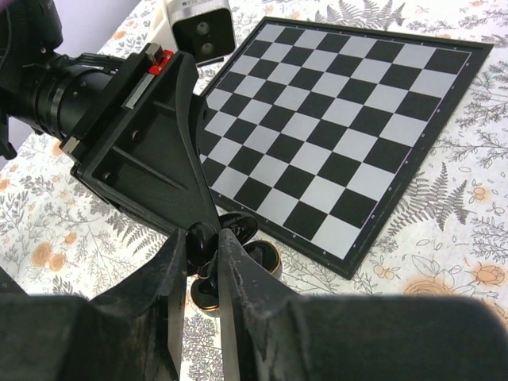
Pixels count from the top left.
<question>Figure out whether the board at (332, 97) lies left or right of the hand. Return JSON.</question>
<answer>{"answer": "right"}</answer>
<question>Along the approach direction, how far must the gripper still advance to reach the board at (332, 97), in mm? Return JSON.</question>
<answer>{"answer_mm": 288}</answer>
